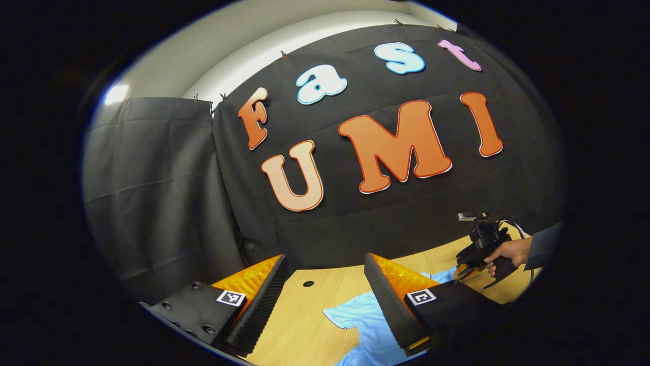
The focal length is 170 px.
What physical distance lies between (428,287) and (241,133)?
1039mm

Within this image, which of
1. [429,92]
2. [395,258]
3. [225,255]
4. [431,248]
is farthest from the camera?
[225,255]

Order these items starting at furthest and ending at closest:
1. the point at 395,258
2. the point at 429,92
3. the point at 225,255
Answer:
1. the point at 225,255
2. the point at 395,258
3. the point at 429,92

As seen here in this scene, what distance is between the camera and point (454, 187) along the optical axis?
1.524 ft

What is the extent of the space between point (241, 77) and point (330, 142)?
40.07 inches

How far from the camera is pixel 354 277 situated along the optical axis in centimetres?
59.1

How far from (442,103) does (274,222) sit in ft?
3.211

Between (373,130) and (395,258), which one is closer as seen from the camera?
(373,130)

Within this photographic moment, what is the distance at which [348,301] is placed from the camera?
43.7 cm

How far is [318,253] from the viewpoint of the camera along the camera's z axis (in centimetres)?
74.7

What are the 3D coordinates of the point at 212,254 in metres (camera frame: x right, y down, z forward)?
(-0.652, 0.451, 0.701)

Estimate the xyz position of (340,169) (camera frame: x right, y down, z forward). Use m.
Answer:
(0.060, -0.073, 0.603)

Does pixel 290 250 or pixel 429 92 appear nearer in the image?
pixel 429 92

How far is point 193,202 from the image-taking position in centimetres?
71.8

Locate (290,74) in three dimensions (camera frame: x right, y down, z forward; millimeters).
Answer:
(-178, -660, 643)

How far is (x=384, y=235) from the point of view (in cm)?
60.6

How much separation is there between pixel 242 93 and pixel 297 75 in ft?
1.485

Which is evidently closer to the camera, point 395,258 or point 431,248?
point 431,248

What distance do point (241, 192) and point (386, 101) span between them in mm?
899

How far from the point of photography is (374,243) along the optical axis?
63.1 centimetres

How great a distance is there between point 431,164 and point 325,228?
51.7 cm

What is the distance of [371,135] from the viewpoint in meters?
0.529

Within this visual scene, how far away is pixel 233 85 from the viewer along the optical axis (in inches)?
34.94
